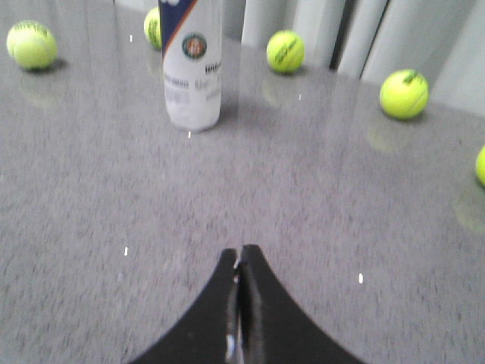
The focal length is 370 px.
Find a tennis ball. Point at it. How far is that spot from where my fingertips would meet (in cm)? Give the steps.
Where the fingertips would meet: pixel (249, 275), depth: about 11.7 cm
Tennis ball: pixel (405, 92), depth: about 54.3 cm
Forward = object depth - fingertip depth = 54.3 - 11.7 = 42.6 cm
Right of the fingertips: about 23.5 cm
Down from the fingertips: about -14.8 cm
Total distance = sqrt(forward^2 + right^2 + down^2) = sqrt(42.6^2 + 23.5^2 + (-14.8)^2) = 50.9 cm
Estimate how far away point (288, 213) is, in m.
0.392
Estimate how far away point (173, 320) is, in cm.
28.9
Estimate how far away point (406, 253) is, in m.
0.363
